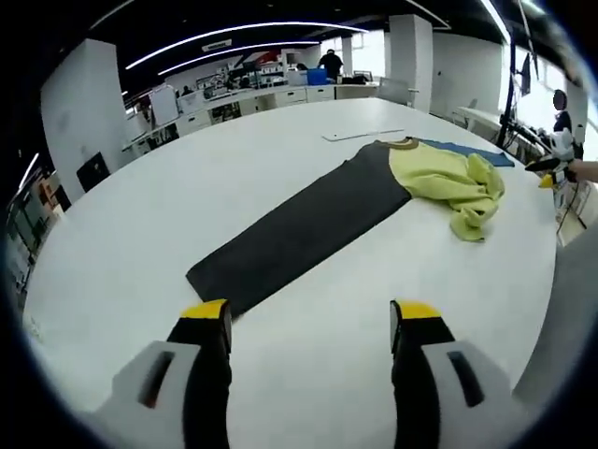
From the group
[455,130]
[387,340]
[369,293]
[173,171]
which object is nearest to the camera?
[387,340]

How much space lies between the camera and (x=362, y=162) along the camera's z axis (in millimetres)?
368

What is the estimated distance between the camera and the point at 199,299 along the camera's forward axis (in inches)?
7.00

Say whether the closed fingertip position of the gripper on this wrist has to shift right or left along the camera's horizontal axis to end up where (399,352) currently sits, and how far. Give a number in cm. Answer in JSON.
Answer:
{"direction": "right", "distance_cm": 4.4}

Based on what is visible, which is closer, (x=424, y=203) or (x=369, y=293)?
(x=369, y=293)

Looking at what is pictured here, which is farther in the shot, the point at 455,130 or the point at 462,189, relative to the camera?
the point at 455,130

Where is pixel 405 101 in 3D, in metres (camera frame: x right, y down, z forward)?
(1.389, -1.685, 2.195)

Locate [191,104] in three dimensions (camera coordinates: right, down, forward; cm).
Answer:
(-125.9, -123.3, 156.3)

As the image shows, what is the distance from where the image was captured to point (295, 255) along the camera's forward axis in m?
0.22

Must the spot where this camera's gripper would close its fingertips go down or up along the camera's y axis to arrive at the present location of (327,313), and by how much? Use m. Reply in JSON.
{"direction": "down", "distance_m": 0.035}

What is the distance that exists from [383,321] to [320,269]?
0.08m

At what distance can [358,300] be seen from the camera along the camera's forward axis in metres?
0.17

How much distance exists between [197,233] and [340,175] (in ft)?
0.83

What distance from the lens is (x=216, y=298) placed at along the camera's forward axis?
0.18 metres

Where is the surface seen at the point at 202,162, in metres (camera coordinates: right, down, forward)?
(-0.283, -0.152, 0.454)

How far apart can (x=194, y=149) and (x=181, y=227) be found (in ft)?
1.41

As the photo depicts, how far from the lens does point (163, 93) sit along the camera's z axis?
51.44 inches

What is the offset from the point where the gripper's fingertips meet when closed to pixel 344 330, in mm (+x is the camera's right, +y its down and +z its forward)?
(34, 46, 27)

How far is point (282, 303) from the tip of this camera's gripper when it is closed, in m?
0.06

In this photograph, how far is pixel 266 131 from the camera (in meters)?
0.58

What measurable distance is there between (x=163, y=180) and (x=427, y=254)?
594mm

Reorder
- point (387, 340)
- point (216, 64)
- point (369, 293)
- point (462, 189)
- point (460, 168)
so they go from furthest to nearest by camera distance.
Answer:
point (216, 64), point (460, 168), point (462, 189), point (369, 293), point (387, 340)

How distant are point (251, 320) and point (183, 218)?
0.22 m

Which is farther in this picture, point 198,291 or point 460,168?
point 460,168

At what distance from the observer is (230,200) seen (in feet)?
1.01

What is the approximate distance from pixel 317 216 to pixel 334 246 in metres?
0.06

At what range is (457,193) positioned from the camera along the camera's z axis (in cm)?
23.8
